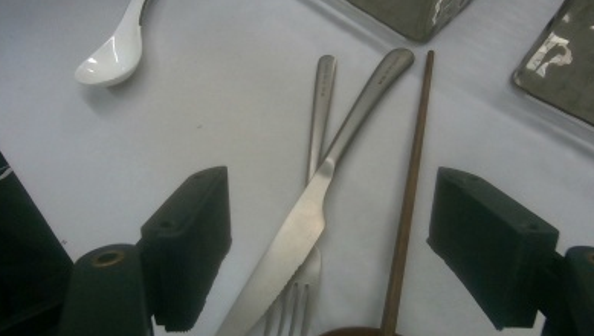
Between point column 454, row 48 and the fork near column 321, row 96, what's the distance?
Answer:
Around 4.1 inches, point to point.
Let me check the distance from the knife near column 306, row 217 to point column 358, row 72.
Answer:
My estimate is 4.4 inches.
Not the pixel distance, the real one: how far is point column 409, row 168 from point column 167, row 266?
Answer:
It comes to 6.4 inches.
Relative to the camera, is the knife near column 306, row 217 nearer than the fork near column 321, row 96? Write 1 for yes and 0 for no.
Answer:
1
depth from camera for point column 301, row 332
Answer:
I'd say 6.6 inches.
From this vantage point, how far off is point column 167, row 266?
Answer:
2.6 inches, roughly.
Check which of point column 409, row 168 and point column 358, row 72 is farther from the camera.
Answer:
It's point column 358, row 72.
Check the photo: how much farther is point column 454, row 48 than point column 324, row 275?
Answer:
Depth difference is 2.2 inches.
